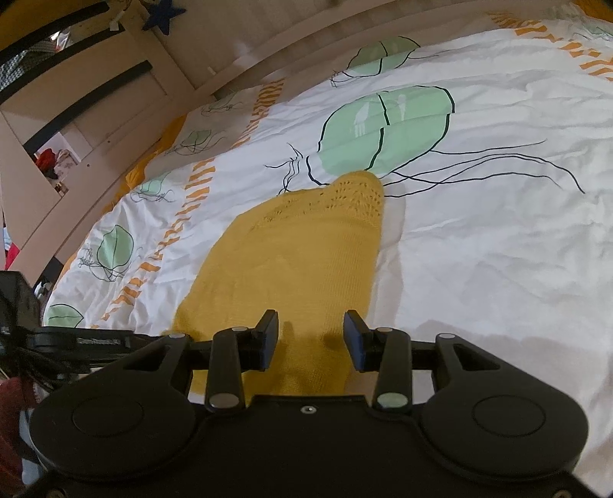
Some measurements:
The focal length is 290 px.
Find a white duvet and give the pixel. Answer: (x=478, y=249)
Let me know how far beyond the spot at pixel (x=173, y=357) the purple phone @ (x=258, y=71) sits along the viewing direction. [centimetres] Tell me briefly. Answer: This image doesn't seem to have a purple phone in it.
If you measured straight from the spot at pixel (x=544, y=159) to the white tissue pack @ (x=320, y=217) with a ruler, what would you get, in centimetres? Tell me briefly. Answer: I'd need a view that shows the white tissue pack, and this one doesn't.
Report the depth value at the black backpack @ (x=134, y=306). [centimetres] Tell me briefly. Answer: The camera can't see the black backpack from here.
